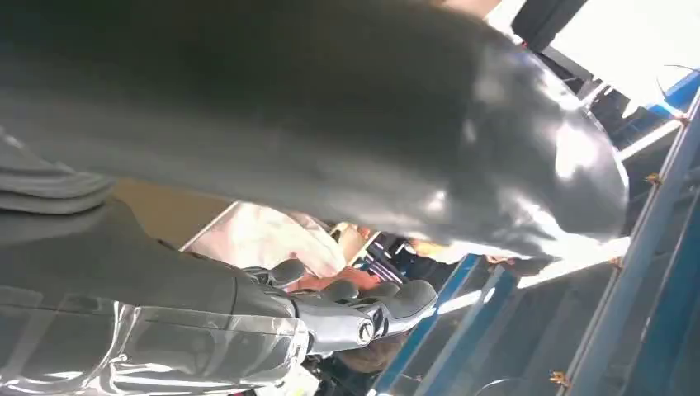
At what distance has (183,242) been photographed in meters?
0.333
